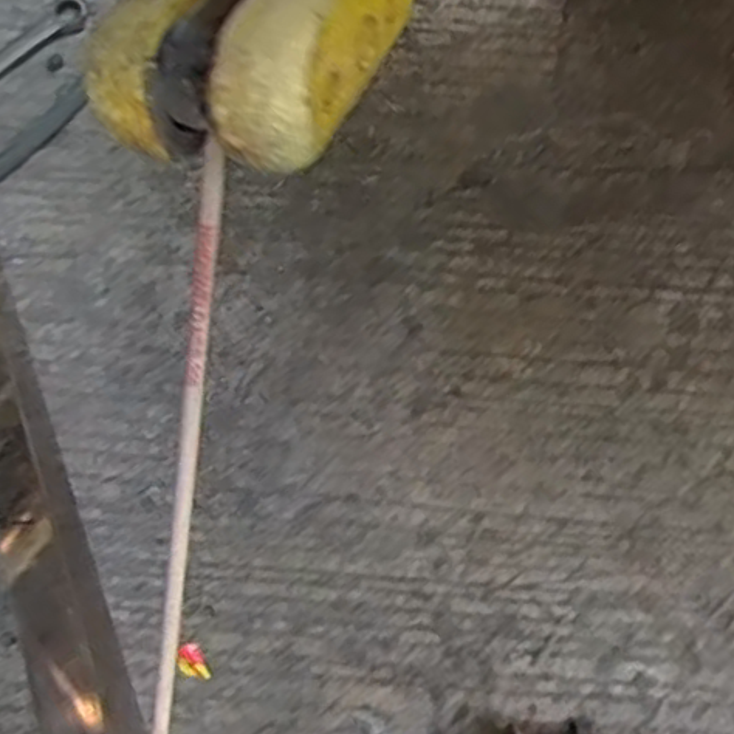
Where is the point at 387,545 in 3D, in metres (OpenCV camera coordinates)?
(0.012, 0.106, 0.547)

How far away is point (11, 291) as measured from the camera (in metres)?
0.568

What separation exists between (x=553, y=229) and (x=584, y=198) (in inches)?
1.14

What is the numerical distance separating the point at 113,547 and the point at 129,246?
0.609 ft

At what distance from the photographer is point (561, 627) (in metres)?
0.538

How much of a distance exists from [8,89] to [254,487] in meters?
0.309

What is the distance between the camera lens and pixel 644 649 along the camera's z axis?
53.6 centimetres

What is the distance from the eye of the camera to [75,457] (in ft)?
1.818

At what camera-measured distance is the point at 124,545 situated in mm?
550

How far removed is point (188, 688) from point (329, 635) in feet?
0.283

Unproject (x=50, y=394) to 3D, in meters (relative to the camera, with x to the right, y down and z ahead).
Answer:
(-0.195, 0.016, 0.555)

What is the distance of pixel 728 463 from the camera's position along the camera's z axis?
54.5cm

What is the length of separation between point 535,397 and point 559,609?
0.124 meters

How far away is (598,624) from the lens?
53.8 cm

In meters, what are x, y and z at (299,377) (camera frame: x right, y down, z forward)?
(-0.042, 0.006, 0.559)

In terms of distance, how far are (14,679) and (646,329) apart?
0.432 m

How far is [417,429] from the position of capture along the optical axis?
554mm

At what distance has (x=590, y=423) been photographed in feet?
1.807
